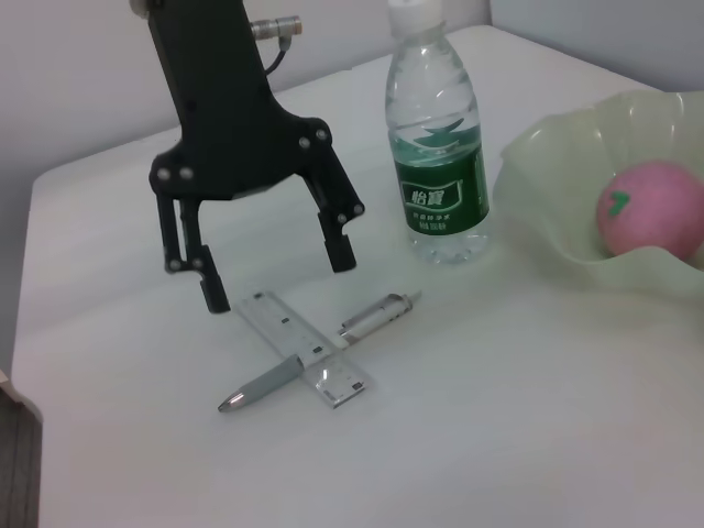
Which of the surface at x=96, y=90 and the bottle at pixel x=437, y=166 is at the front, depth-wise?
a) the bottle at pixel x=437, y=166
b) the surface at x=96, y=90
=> a
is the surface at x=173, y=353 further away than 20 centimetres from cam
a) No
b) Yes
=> b
